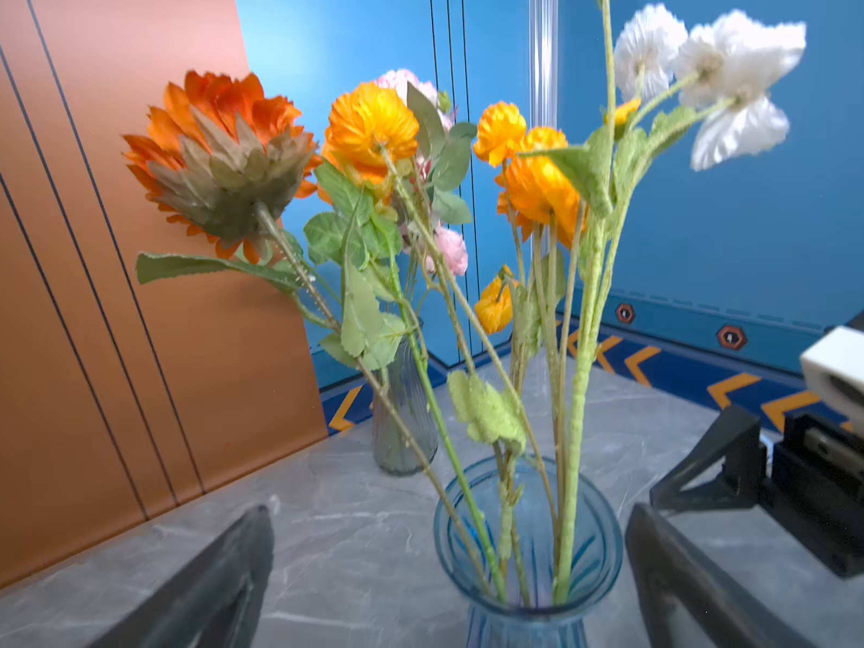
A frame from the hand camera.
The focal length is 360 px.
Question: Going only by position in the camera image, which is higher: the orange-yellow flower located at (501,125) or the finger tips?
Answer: The orange-yellow flower located at (501,125)

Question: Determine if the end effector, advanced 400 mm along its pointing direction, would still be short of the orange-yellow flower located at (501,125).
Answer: No

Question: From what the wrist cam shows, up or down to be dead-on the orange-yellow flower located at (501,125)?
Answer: up

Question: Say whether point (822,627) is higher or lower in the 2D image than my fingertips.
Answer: Lower

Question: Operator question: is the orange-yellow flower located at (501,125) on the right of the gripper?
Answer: Yes

